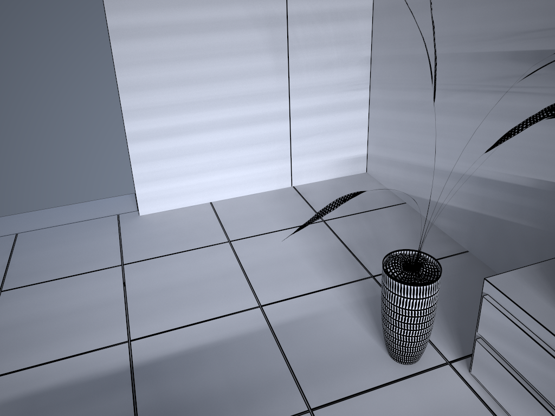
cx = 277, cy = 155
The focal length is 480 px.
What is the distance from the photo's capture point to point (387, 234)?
9.21 feet

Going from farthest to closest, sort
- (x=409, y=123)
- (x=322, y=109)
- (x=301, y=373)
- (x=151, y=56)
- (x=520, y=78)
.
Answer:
(x=322, y=109) → (x=409, y=123) → (x=151, y=56) → (x=520, y=78) → (x=301, y=373)

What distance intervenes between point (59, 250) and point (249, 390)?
1.53 metres

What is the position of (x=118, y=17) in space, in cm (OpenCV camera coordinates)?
(-88, -76, 265)

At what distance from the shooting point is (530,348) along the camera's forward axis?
1.51 m

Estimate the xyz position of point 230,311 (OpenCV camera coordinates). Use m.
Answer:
(-0.22, 0.74, 2.25)

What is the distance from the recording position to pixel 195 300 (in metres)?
2.33

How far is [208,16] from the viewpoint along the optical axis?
281cm

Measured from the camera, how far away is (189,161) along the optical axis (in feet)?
10.2

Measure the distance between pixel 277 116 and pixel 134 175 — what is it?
3.28 ft

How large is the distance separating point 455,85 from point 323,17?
986 mm

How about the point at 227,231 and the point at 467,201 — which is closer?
the point at 467,201

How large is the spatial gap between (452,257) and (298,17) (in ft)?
5.55

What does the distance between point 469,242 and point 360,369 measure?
1.07m

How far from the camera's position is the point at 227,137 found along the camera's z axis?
3129mm

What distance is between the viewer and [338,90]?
328cm

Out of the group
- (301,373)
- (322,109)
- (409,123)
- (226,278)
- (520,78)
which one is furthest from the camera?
(322,109)

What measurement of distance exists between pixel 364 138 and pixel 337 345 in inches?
70.1

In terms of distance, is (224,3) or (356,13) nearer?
(224,3)

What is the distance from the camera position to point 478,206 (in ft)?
8.16

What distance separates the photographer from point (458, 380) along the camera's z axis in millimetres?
1841

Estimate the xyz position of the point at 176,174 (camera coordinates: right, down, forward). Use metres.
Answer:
(-0.66, 0.13, 3.10)
